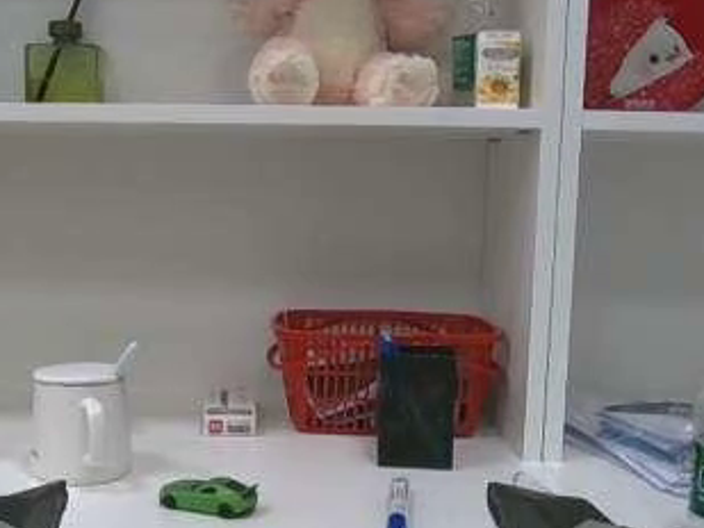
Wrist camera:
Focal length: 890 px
The camera sees point (447, 251) at a depth of 1.051 metres.
Point (210, 174) has a depth from the camera of 1.023 metres.
The estimated depth of point (408, 101) from the camera is 0.848 metres.
The distance from the camera to point (74, 333) comes out to 1.026 metres.
